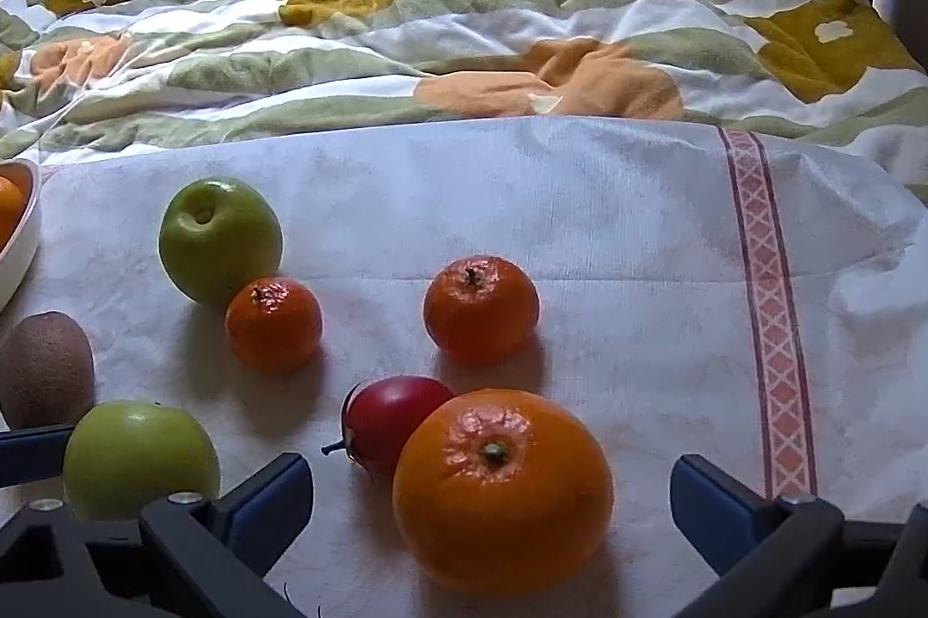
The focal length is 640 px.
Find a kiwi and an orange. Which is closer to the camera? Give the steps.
Kiwi: at (45, 362), depth ≈ 22.0 cm
Orange: at (503, 486), depth ≈ 15.2 cm
Compare the depths: 15.2 < 22.0
Closer: orange
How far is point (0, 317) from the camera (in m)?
0.294
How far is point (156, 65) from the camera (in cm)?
92.2
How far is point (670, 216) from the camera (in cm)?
26.2
